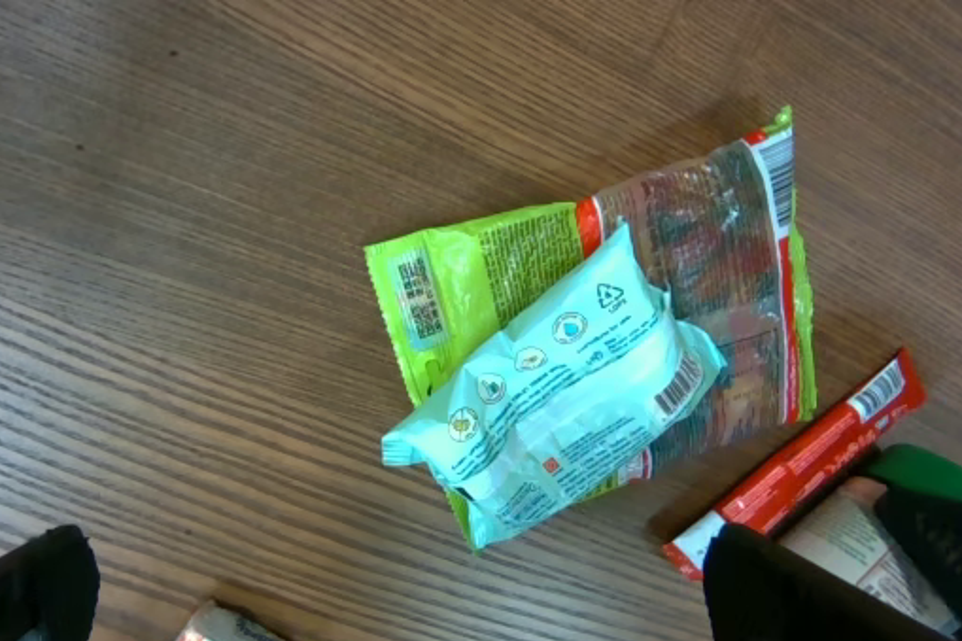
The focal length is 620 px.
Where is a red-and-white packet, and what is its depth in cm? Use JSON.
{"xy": [811, 460], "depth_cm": 29.1}
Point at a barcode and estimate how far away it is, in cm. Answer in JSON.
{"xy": [883, 388], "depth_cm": 29.4}
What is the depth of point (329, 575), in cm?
27.5
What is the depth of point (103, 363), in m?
0.233
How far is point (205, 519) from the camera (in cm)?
25.7
